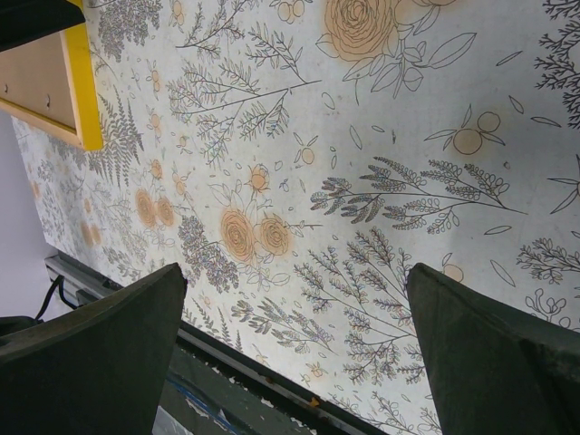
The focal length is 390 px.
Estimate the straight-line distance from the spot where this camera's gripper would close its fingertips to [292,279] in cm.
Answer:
11.2

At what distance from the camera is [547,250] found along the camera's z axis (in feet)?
0.482

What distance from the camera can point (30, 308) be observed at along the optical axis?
78.7 cm

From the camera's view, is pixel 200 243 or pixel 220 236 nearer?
pixel 220 236

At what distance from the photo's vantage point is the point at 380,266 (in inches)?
8.09

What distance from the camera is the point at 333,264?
22.8 cm

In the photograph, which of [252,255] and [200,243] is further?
[200,243]

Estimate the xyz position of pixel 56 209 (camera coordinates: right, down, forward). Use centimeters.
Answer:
(-37.5, -1.2, 63.2)

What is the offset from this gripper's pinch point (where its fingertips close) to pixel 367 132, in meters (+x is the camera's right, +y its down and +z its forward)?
(0.036, -0.061, 0.041)

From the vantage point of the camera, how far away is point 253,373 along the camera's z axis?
0.335 meters

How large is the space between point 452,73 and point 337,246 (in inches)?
4.24

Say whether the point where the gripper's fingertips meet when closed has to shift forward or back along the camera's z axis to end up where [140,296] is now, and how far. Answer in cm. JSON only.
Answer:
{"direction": "back", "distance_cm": 4.1}

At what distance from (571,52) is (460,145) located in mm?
47

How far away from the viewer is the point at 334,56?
0.193 meters

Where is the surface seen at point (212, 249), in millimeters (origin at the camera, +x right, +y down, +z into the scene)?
(-63, 26, 321)

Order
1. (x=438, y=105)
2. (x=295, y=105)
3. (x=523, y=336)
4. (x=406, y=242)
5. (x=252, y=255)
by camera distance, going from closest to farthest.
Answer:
(x=523, y=336)
(x=438, y=105)
(x=406, y=242)
(x=295, y=105)
(x=252, y=255)

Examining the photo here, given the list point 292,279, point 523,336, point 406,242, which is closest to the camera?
point 523,336

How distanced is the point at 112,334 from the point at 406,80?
149 mm

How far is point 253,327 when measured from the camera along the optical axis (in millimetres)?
308

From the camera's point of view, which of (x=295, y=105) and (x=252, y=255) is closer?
(x=295, y=105)

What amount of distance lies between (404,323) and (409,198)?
0.068 metres

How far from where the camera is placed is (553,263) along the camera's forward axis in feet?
0.482

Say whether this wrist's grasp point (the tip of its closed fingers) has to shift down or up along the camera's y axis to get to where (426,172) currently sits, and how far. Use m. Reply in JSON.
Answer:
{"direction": "up", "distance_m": 0.040}

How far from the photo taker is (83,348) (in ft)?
0.262

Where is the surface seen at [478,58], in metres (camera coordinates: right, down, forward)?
(0.072, -0.061, 0.148)

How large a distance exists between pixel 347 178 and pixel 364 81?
49 millimetres
